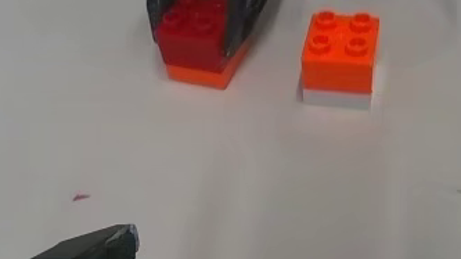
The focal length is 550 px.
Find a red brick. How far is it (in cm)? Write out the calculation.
Location: (194, 22)
Opposite edges: (157, 31), (223, 31)
Span in pixels = 223 - 157 = 66 px
Real span: about 3.0 cm
Depth = focal length * real span / span in pixels = 550 * 3.0 / 66 = 25.0 cm
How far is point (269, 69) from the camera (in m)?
0.26
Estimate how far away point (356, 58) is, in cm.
22.8
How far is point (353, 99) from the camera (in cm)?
24.3
